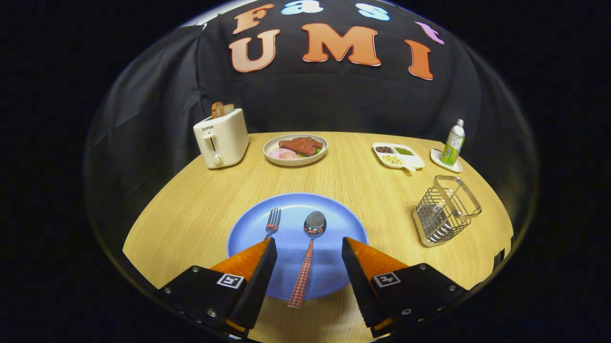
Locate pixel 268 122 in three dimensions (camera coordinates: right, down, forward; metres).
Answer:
(-0.203, -0.323, 0.723)

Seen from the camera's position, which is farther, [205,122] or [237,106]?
[237,106]

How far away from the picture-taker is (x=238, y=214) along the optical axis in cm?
27.0

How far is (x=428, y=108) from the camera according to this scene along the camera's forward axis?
0.53 metres

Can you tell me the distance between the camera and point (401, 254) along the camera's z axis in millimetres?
179

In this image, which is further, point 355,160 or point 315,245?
point 355,160

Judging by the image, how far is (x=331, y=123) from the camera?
0.68m

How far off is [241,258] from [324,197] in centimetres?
18.7

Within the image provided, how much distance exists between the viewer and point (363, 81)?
1.720 ft

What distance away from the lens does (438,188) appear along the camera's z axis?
0.17 meters

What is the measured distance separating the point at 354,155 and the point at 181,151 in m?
0.93

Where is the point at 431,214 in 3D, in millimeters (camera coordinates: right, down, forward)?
(191, 66, 182)

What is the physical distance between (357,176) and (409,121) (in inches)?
21.52

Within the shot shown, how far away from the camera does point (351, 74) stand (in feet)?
1.67

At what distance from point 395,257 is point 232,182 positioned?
0.39m

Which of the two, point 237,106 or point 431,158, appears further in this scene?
point 237,106

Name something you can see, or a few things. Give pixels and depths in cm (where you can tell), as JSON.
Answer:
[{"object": "blue plate", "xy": [334, 216], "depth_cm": 24.9}, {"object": "wire cutlery holder", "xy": [445, 209]}]

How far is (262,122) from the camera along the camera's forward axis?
727 mm
